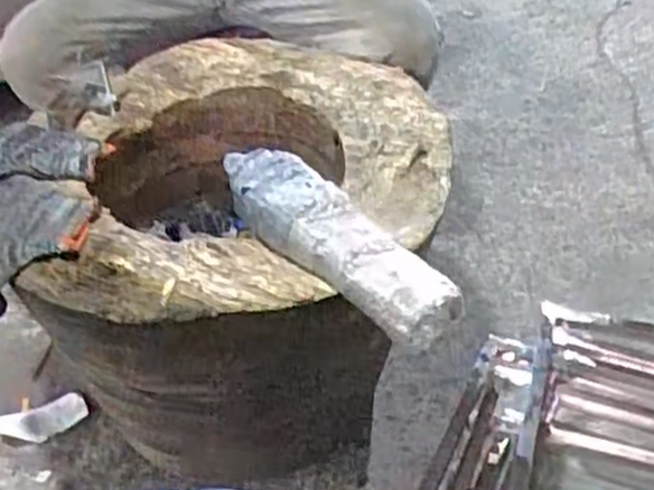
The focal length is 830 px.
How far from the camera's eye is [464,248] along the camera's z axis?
1395 mm

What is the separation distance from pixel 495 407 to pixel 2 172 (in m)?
0.617

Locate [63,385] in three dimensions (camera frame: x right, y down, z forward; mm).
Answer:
(-397, 211, 1248)

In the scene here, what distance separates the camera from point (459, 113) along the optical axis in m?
1.717

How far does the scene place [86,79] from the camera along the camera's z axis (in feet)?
3.693

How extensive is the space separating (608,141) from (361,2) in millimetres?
713

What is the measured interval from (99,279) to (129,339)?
0.066 m

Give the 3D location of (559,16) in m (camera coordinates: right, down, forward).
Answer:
(0.561, -0.552, 1.981)

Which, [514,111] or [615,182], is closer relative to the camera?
[615,182]

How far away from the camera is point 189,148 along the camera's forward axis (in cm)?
112.1

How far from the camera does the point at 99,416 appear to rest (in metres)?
1.153

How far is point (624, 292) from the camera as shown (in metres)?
1.271

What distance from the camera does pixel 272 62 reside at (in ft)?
3.781

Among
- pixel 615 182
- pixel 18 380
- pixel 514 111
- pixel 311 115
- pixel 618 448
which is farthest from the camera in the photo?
pixel 514 111

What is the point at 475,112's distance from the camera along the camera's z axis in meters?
1.731

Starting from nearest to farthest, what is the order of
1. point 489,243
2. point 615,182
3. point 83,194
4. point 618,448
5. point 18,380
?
point 618,448
point 83,194
point 18,380
point 489,243
point 615,182

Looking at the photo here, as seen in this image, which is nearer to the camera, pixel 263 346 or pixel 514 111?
pixel 263 346

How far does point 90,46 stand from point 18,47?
111 mm

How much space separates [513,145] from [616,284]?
44.0 cm

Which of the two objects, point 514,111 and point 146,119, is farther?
point 514,111

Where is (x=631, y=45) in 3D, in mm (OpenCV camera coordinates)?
(700, -460, 1889)

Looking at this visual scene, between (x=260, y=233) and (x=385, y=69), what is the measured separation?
345mm

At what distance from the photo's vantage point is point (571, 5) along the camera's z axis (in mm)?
1982
